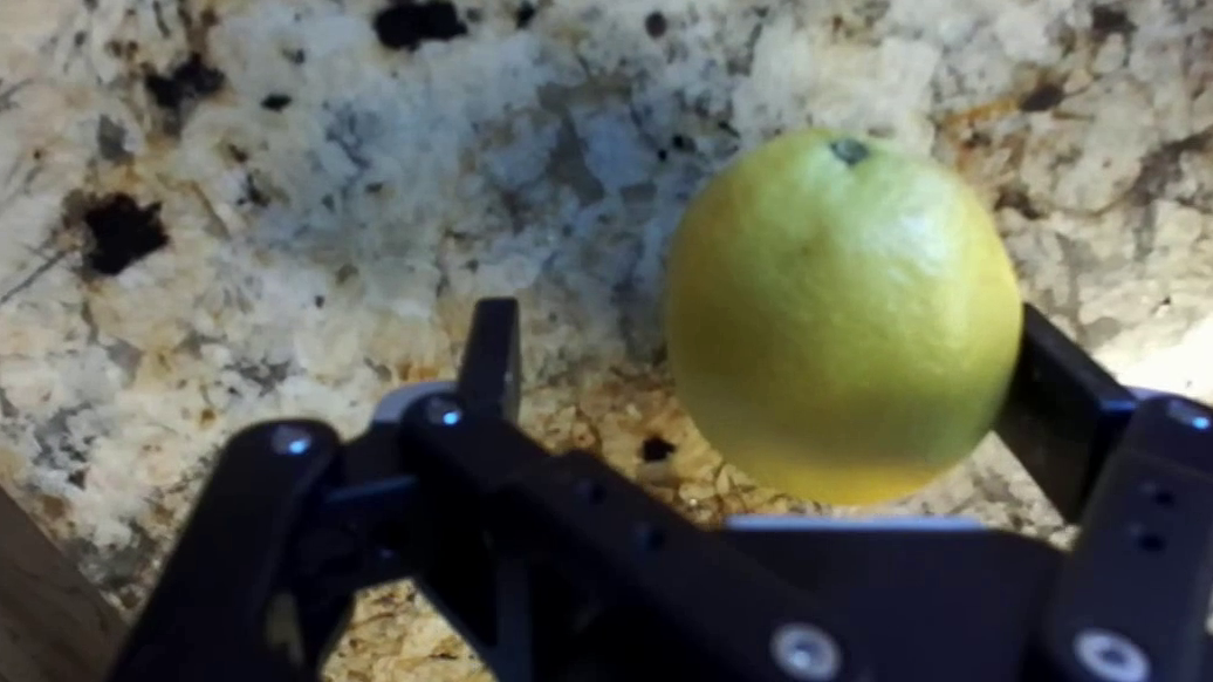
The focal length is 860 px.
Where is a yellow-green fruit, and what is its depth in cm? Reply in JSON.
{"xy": [845, 311], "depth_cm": 12.2}
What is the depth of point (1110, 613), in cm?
7.3
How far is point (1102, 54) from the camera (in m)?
0.163
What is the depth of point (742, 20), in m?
0.163
